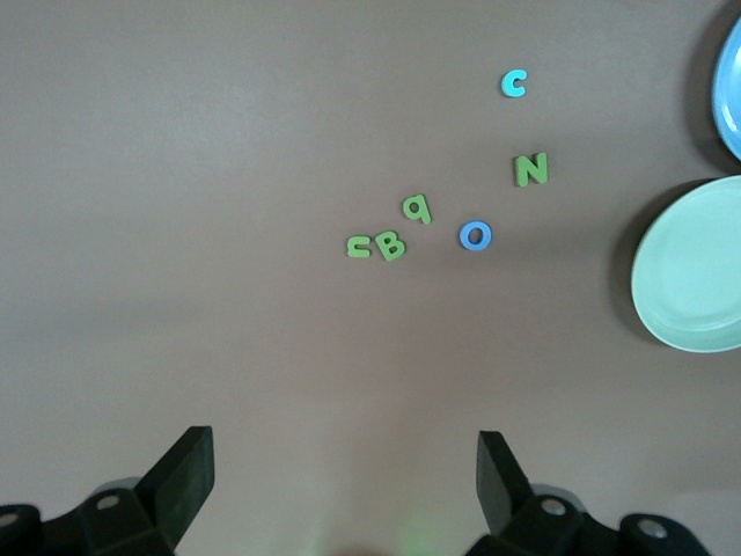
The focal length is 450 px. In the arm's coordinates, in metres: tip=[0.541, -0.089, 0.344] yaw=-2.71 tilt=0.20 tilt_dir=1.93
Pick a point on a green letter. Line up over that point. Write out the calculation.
Green letter: at (526, 170)
Going straight down, the gripper lands at: (368, 248)
Error right in the image ≈ 0.165 m
Error up in the image ≈ 0.081 m
Image right, in the arm's axes = (cos(yaw), sin(yaw)) = (cos(-2.71), sin(-2.71)) = (-0.908, -0.418)
Image up, in the arm's axes = (-sin(yaw), cos(yaw)) = (0.418, -0.908)
Move = error right × image right + error up × image up = 0.165 × (-0.908, -0.418) + 0.081 × (0.418, -0.908) = (-0.116, -0.143) m
Goal = tip + move = (0.541, -0.089) + (-0.116, -0.143) = (0.425, -0.232) m
Distance to move = √((-0.116)² + (-0.143)²) = 0.184 m
Lined up to begin with (within 0.02 m)? 0.184 ≥ 0.02, so no
